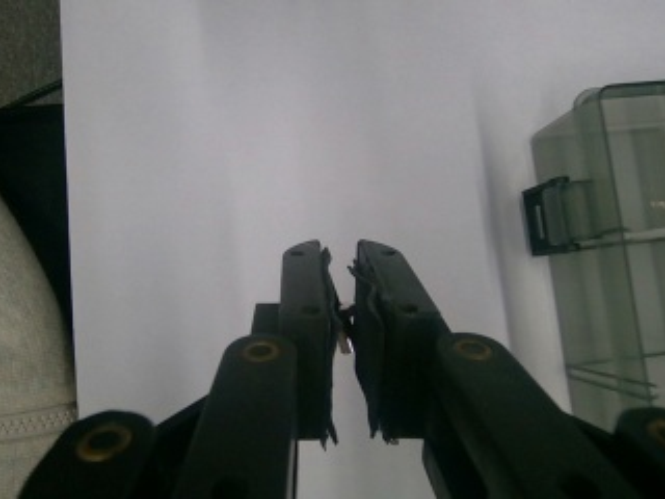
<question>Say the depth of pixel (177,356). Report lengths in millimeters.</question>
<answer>167 millimeters</answer>
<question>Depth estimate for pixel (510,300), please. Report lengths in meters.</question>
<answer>0.187 meters</answer>
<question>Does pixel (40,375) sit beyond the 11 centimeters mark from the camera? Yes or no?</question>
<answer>yes</answer>
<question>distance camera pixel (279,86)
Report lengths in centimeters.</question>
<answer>18.1 centimeters</answer>
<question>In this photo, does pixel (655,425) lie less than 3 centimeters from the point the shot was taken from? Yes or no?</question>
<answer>no</answer>
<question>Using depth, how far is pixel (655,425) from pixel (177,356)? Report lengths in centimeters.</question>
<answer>14.7 centimeters</answer>
